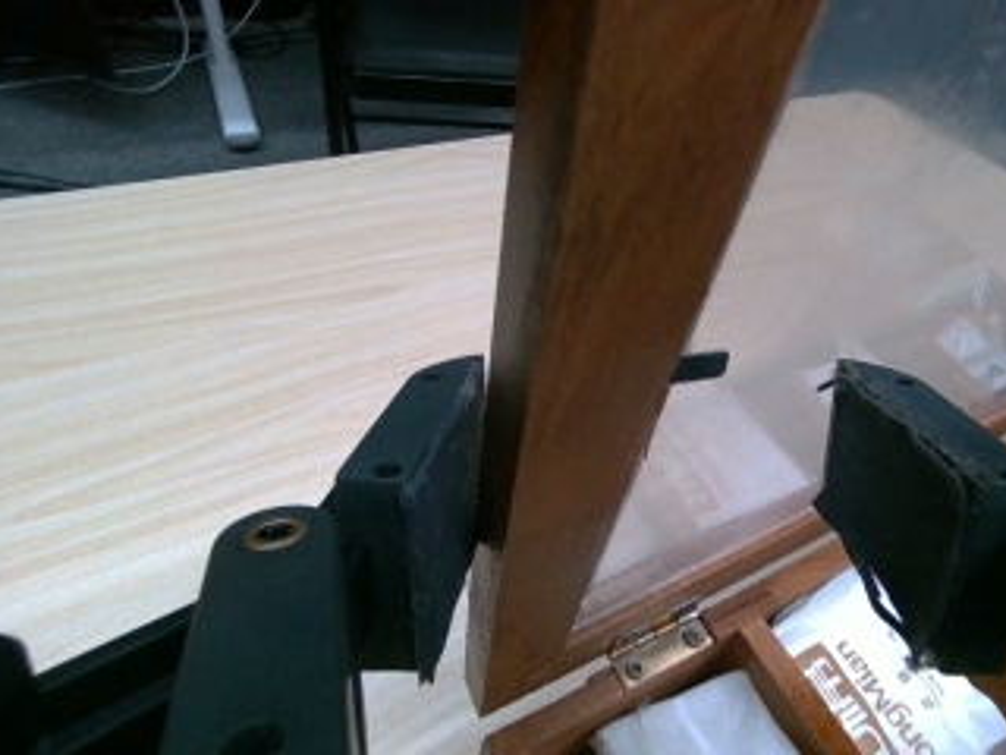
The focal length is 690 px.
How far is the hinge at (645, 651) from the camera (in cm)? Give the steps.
Real size: about 2.3 cm
Edges: (614, 669), (700, 622)
Size in the image = sqrt((700 - 614)^2 + (669 - 622)^2) = 98 px
Depth = focal length * real size / size in the image = 690 * 2.3 / 98 = 16.2 cm
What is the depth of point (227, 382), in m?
0.250
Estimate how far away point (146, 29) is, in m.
1.657
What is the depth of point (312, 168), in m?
0.355
